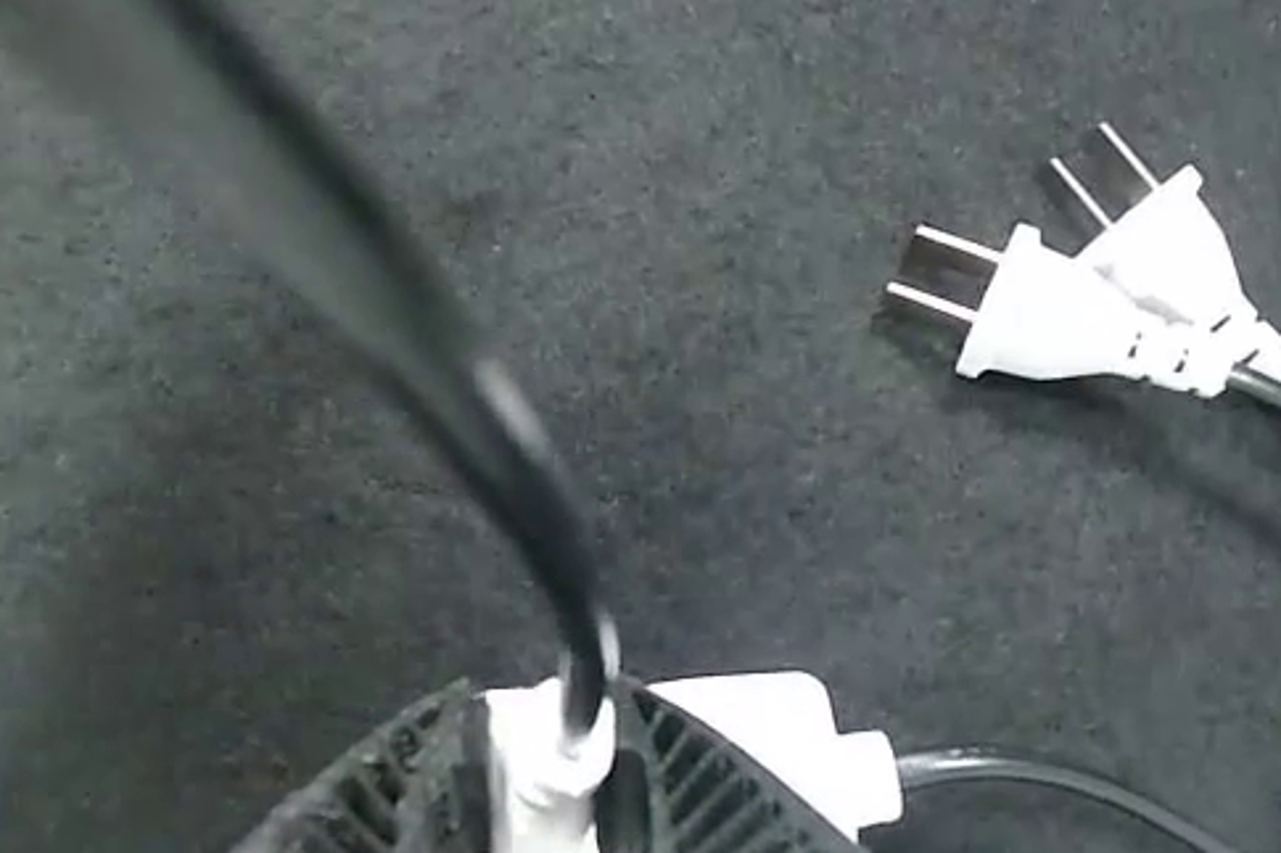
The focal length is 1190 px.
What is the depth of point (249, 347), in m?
0.183
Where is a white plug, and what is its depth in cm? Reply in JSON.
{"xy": [1047, 318], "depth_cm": 18.5}
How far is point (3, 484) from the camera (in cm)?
17.2
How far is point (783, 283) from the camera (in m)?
0.195
